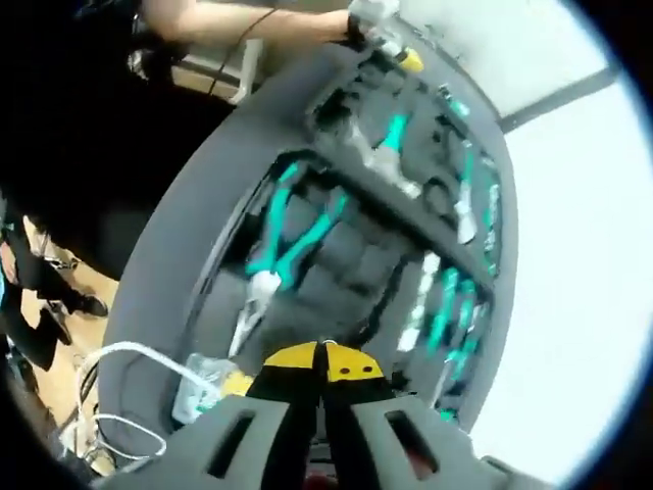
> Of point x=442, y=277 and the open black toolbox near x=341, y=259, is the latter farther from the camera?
No
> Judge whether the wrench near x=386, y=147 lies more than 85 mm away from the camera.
Yes
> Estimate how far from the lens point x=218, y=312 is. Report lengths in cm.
The camera is 13.2 cm from point x=218, y=312.
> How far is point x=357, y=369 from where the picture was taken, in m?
Around 0.079 m.
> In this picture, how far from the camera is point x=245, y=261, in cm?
It's roughly 14.6 cm from the lens.
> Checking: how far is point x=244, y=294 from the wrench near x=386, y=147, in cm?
Close to 19.7 cm.
